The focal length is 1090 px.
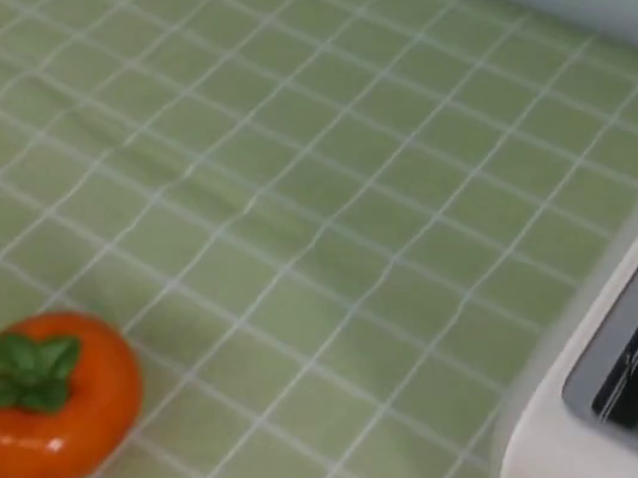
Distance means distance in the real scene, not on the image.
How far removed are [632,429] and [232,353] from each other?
0.287m

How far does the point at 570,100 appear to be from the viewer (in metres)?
0.667

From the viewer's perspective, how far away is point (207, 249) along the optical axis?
640 millimetres

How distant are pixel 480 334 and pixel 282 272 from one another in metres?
0.119

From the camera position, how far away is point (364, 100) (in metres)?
0.694

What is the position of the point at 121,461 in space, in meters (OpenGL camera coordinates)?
(-0.096, -0.110, -0.563)

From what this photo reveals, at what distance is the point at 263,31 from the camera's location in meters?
0.752

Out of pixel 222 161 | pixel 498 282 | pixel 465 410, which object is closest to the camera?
pixel 465 410

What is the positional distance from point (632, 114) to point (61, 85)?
0.372 metres

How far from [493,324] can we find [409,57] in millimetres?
220

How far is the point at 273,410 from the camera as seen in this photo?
22.27 inches

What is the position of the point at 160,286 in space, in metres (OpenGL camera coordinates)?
(-0.087, -0.026, -0.628)

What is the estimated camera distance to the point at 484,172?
0.641m

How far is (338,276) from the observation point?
611mm

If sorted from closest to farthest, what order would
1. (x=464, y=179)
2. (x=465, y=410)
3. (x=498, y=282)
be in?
(x=465, y=410), (x=498, y=282), (x=464, y=179)

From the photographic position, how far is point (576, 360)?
361 millimetres

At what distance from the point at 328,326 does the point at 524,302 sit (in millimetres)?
106

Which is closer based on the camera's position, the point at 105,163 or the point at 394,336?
the point at 394,336

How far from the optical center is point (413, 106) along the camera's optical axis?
684 mm

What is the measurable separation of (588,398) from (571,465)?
0.024 meters

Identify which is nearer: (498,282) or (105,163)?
(498,282)

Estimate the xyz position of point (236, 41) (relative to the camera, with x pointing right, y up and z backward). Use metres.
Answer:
(-0.055, 0.134, -0.749)

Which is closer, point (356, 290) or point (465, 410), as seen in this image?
point (465, 410)
